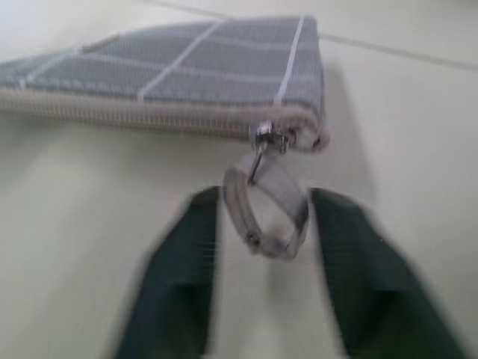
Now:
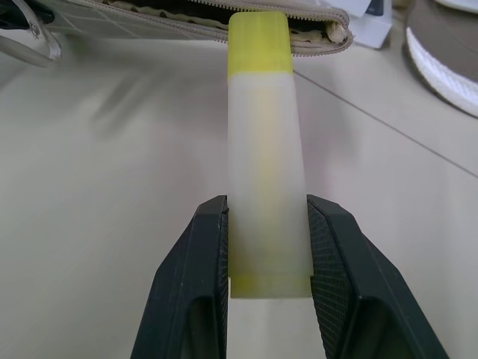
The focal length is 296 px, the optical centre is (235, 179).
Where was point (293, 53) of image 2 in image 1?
moved
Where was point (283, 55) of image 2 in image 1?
moved
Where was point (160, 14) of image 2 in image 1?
moved
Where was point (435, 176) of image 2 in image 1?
out of view
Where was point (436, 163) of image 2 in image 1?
out of view
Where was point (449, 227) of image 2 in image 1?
out of view
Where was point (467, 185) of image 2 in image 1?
out of view
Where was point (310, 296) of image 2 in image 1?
on the gripper
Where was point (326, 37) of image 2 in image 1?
moved
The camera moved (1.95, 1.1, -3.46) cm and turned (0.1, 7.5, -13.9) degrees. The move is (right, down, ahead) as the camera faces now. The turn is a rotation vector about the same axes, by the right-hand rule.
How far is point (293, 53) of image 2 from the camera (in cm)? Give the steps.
In image 1: it moved, so can't triangulate
Depth ≈ 12.6 cm
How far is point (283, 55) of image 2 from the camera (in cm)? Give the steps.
In image 1: it moved, so can't triangulate
Depth ≈ 10.5 cm
